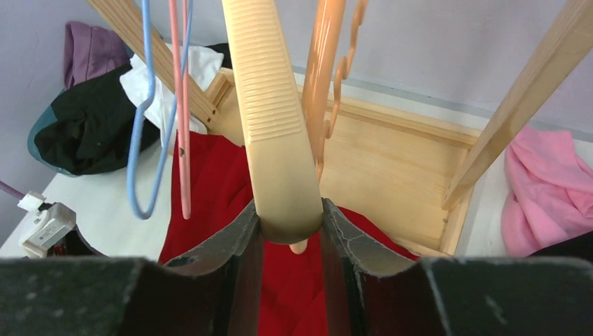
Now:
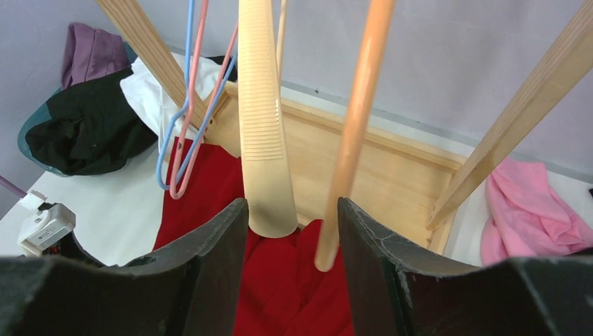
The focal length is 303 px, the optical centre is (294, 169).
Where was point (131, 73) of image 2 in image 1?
[130, 68]
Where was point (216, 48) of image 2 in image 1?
[216, 37]
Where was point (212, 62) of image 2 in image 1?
[211, 51]
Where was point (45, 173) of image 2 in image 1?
[57, 175]
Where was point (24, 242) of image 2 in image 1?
[26, 243]
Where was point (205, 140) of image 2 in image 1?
[208, 131]
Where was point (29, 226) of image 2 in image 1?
[29, 227]
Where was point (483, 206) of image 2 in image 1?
[503, 181]
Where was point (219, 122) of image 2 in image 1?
[222, 112]
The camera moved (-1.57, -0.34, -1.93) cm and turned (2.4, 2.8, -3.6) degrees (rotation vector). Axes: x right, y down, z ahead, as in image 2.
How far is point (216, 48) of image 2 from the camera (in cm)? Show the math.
Same point in image 1: (216, 37)
Lens distortion: small
With the camera's turn undone = (216, 37) rotated by (-2.4, -2.8, 3.6) degrees = (210, 45)
Parallax in x = 210 − 216 = -6 px, too small to triangulate
Depth by eye ≈ 80.8 cm
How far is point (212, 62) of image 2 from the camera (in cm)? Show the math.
Same point in image 1: (211, 51)
Lens distortion: small
With the camera's turn undone = (211, 51) rotated by (-2.4, -2.8, 3.6) degrees = (204, 58)
Parallax in x = 204 − 212 = -8 px, too small to triangulate
Depth by eye ≈ 77.4 cm
